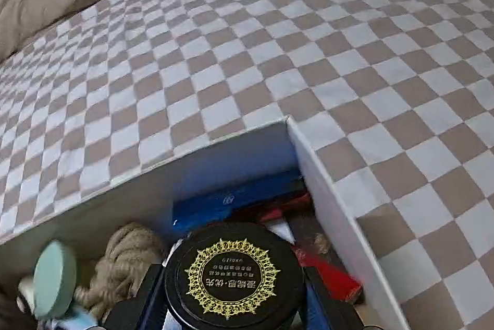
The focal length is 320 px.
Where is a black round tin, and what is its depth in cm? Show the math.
Pixel: (232, 280)
Edges: (165, 287), (302, 287)
Size in the image = 302 - 165 = 137 px
Physical size: about 4.6 cm
Depth = focal length * physical size / size in the image = 320 * 4.6 / 137 = 10.7 cm
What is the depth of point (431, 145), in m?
0.247
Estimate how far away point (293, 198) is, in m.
0.186
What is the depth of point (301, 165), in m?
0.181
